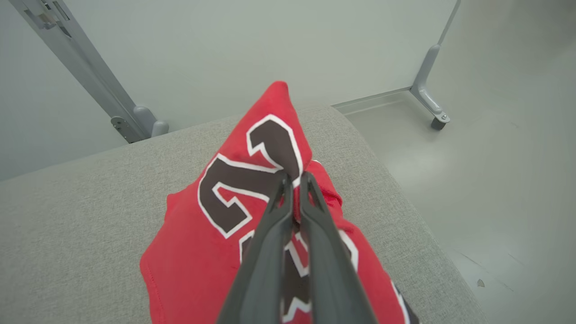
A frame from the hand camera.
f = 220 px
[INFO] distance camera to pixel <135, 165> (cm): 32.5
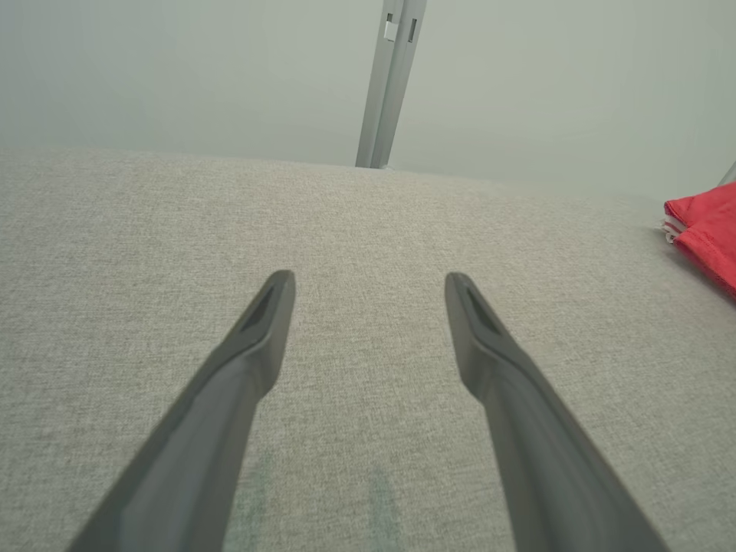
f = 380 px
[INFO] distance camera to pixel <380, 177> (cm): 39.7
